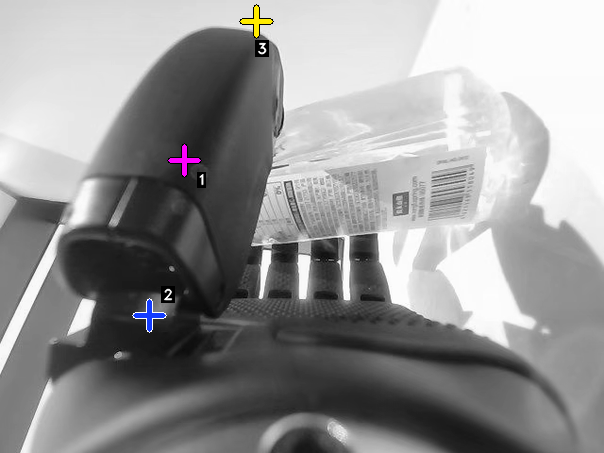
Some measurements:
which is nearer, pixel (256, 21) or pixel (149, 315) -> pixel (149, 315)
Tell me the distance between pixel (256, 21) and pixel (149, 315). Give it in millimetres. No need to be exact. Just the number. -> 275
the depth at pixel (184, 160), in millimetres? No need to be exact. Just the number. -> 53
